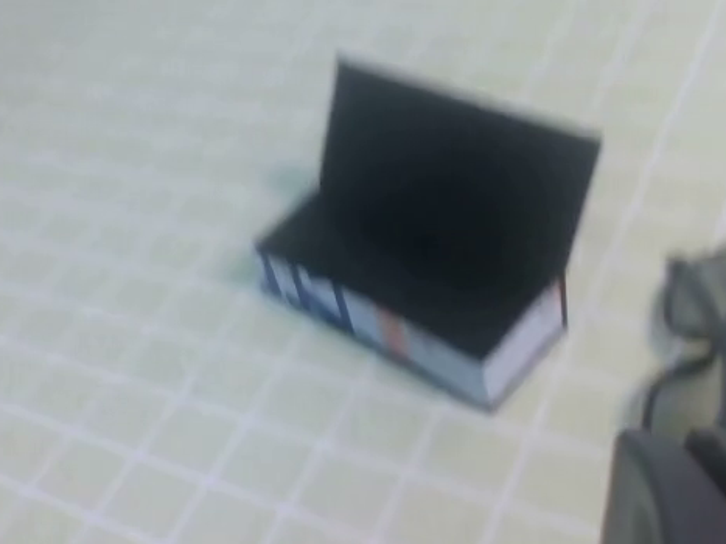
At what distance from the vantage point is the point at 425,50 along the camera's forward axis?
2.203 ft

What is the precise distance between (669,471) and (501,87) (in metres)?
0.548

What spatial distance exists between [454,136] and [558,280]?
0.090m

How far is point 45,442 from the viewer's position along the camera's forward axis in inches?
19.79

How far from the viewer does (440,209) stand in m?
0.494

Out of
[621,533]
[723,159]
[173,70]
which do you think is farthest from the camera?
[173,70]

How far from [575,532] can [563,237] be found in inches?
5.43

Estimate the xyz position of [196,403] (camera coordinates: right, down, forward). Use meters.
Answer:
(-0.090, 0.071, 0.500)

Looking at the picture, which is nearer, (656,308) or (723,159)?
(656,308)

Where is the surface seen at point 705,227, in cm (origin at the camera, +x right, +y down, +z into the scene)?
(18.1, -2.3, 51.3)

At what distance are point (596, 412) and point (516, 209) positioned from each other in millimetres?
106

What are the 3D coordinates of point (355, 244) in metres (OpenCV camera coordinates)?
(-0.004, -0.015, 0.507)

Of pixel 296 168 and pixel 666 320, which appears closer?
pixel 666 320

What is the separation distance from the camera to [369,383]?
487 mm

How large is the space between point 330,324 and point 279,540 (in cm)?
13.0

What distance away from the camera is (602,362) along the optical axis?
468 millimetres

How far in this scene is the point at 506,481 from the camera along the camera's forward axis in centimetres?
43.4

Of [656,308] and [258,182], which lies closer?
[656,308]

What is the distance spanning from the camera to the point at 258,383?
501 millimetres

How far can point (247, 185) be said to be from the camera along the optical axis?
0.615 m

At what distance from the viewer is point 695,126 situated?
0.567m

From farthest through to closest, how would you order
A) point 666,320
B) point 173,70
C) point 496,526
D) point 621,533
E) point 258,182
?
point 173,70
point 258,182
point 666,320
point 496,526
point 621,533

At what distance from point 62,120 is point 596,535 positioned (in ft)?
1.647
